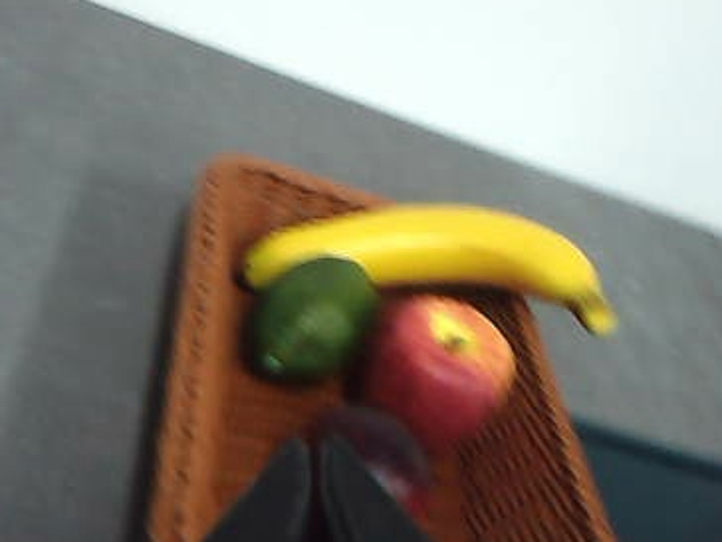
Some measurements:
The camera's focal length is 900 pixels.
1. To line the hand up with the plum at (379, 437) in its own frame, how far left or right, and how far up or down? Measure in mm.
24 mm to the right; 126 mm down
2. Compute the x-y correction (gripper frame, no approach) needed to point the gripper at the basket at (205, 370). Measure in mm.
46 mm to the left; 103 mm down
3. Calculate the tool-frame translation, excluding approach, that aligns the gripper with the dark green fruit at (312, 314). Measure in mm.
3 mm to the left; 107 mm down
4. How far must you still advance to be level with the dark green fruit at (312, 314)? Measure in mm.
282 mm
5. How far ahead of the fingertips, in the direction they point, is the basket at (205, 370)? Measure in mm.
219 mm
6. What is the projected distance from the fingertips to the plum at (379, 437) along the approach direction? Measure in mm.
207 mm
